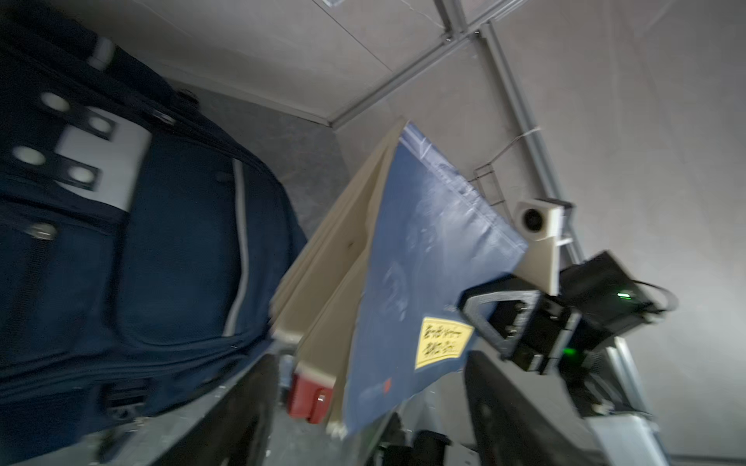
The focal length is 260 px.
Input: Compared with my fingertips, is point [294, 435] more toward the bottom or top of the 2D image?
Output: Point [294, 435] is closer to the bottom edge than the fingertips.
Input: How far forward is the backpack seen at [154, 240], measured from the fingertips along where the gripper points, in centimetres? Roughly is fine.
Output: Looks like 17 centimetres.
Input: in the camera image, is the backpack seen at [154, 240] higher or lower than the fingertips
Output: In the camera image, the backpack seen at [154, 240] appears higher than the fingertips.
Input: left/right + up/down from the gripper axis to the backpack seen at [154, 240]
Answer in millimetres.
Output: The gripper should go 224 millimetres left and 46 millimetres down.
